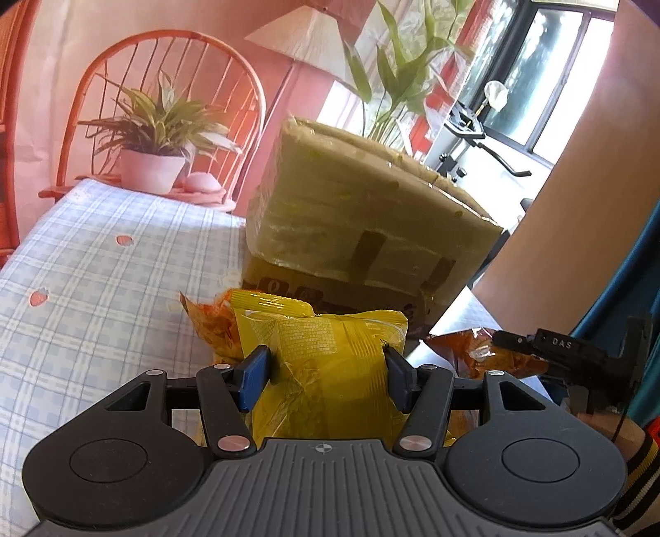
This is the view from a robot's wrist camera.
What's the camera depth reading for the point at (130, 105)? Roughly is fine. Reply in plain English.
=> About 41 cm from the camera.
Say how far the point at (213, 86) is from the point at (327, 212). Roughly is fine. Reply in plain English.
=> Around 39 cm.
the camera and the point at (314, 226) more than 20 cm apart? True or false?
=> True
am i right that the point at (213, 86) is further from camera than the point at (397, 219)
True or false?
=> True
Please report the distance between the lens and the point at (181, 56). Roughly is fine. Reply in plain English.
=> Roughly 40 cm.
For my depth test, please say which of the point at (327, 212) and the point at (437, 277) is the farther object. Reply in plain English.
=> The point at (437, 277) is further.
